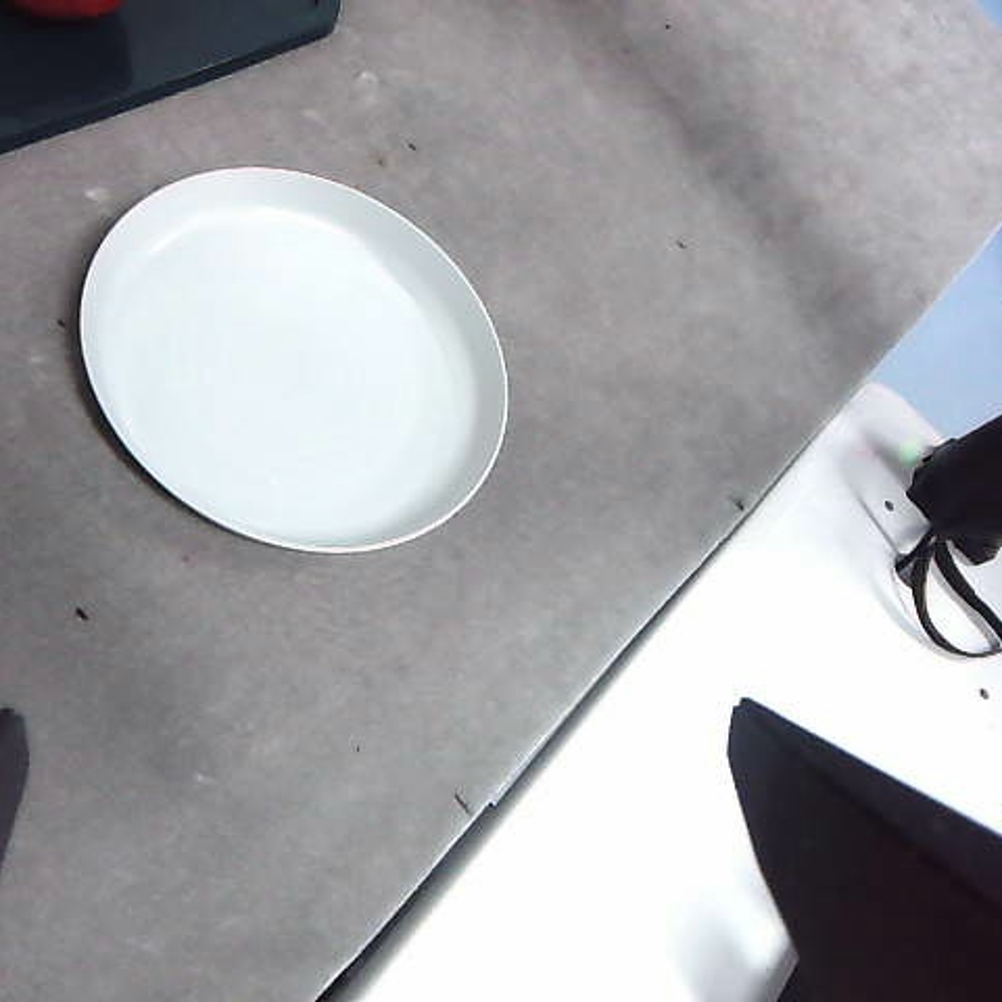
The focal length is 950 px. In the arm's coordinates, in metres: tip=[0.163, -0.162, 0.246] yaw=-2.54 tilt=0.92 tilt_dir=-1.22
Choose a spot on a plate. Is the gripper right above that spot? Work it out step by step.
Plate: at (293, 355)
Going straight down, the gripper lands at: (174, 923)
Gap right in the image ≈ 0.026 m
Gap up in the image ≈ 0.227 m
Image right, in the arm's axes = (cos(yaw), sin(yaw)) = (cos(-2.54), sin(-2.54)) = (-0.824, -0.566)
Image up, in the arm's axes = (-sin(yaw), cos(yaw)) = (0.566, -0.824)
Move = gap right × image right + gap up × image up = 0.026 × (-0.824, -0.566) + 0.227 × (0.566, -0.824) = (0.107, -0.202) m
Goal = tip + move = (0.163, -0.162) + (0.107, -0.202) = (0.270, -0.364) m
Length of the move = √(0.107² + (-0.202)²) = 0.229 m
Lined up (within 0.02 m)? 0.229 ≥ 0.02, so no
